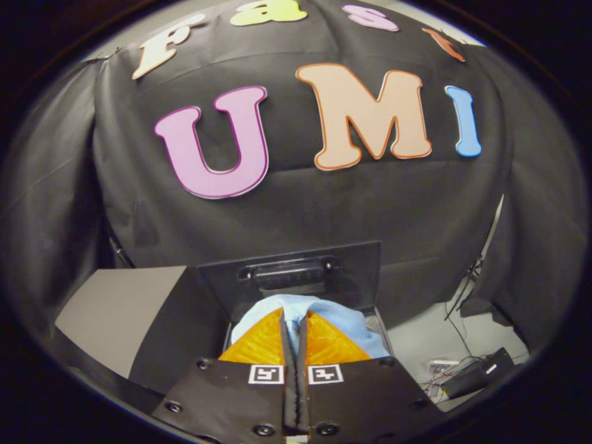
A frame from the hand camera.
closer to camera: pixel (x=277, y=366) or pixel (x=252, y=118)? Answer in JSON. Answer: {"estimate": "pixel (x=277, y=366)"}
Say which is more distant from the camera: pixel (x=143, y=304) or pixel (x=328, y=129). Answer in JSON. Answer: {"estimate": "pixel (x=328, y=129)"}
Of pixel (x=145, y=237) and pixel (x=134, y=159), which one is farther from the camera? Answer in JSON. Answer: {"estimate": "pixel (x=145, y=237)"}
